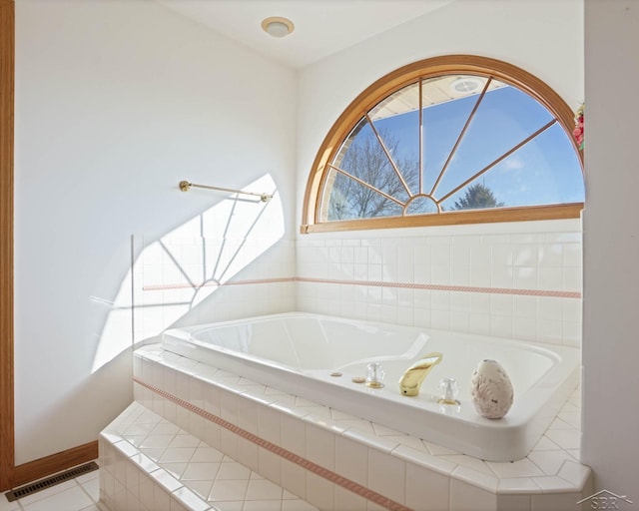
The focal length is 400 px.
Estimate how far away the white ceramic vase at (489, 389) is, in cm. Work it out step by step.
Opposite edges: (492, 359), (492, 419)
Real span ≈ 17.0 cm
Span in pixels = 419 - 359 = 60 px
Distance from the camera = focal length · real span / span in pixels = 400 · 17.0 / 60 = 113.3 cm
